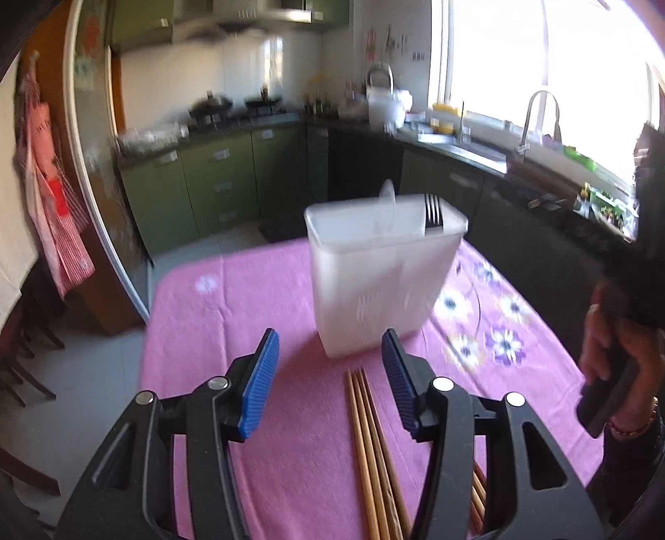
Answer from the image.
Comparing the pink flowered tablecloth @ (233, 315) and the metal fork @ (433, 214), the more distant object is the pink flowered tablecloth.
